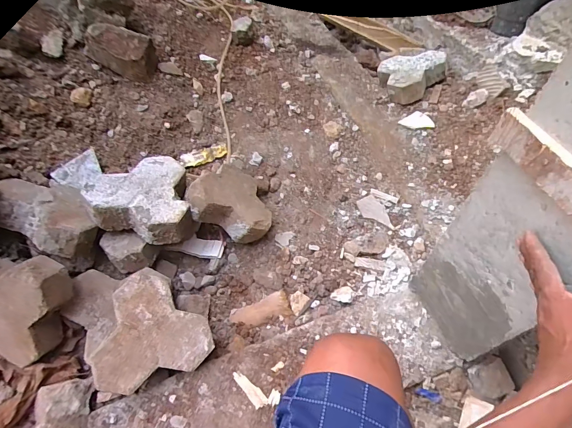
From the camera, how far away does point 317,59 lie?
126.3 centimetres

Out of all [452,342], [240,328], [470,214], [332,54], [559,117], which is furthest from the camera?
[332,54]

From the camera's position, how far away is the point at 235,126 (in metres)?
1.058

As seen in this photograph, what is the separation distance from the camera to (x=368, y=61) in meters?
1.294

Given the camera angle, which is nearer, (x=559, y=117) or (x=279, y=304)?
(x=559, y=117)

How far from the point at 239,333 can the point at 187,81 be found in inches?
31.32

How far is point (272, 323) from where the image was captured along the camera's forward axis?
0.732 meters

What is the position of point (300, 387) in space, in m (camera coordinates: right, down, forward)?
(0.016, 0.196, 0.395)

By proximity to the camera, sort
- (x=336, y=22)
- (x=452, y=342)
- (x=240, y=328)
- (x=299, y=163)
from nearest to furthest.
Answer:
1. (x=452, y=342)
2. (x=240, y=328)
3. (x=299, y=163)
4. (x=336, y=22)

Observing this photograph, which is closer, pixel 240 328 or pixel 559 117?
pixel 559 117

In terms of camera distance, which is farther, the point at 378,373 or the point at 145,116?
the point at 145,116

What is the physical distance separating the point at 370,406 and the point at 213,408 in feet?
1.232

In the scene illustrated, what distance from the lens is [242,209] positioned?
0.763m

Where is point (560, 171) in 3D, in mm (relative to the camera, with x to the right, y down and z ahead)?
(268, -41, 342)

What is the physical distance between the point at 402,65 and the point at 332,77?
0.224 metres

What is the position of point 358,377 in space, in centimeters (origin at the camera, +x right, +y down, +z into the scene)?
(7.8, 17.6, 37.7)

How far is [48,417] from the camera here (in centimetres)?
61.8

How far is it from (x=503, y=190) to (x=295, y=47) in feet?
3.498

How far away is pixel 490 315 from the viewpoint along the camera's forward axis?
526 millimetres

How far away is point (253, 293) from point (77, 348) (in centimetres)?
36.8

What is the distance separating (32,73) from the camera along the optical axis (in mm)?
1004

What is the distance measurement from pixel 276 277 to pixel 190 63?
80.5cm

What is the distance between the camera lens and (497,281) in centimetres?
49.1
